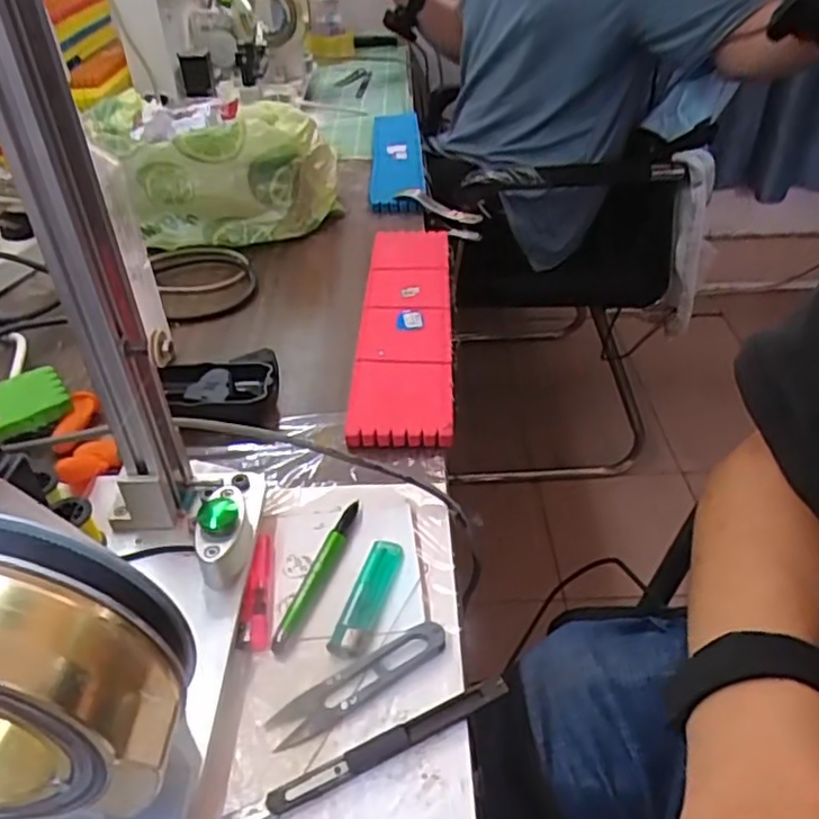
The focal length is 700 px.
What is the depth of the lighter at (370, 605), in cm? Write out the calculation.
Endpoints: (393, 542), (342, 656)
Actual size: about 7.6 cm
Size in pixels = sqrt((393 - 342)^2 + (656 - 542)^2) = 125 px
Distance from the camera = focal length * actual size / size in pixels = 700 * 7.6 / 125 = 42.6 cm
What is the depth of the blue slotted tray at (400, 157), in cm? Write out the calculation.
Endpoints: (397, 114), (397, 212)
Actual size: about 13.4 cm
Size in pixels = 212 - 114 = 98 px
Distance from the camera = focal length * actual size / size in pixels = 700 * 13.4 / 98 = 95.7 cm
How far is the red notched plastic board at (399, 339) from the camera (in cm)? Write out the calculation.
Endpoints: (399, 230), (399, 448)
Actual size: about 20.7 cm
Size in pixels = 448 - 230 = 218 px
Distance from the camera = focal length * actual size / size in pixels = 700 * 20.7 / 218 = 66.5 cm
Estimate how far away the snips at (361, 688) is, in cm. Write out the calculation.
Endpoints: (274, 750), (446, 640)
Actual size: about 11.0 cm
Size in pixels = sqrt((446 - 274)^2 + (750 - 640)^2) = 204 px
Distance from the camera = focal length * actual size / size in pixels = 700 * 11.0 / 204 = 37.7 cm
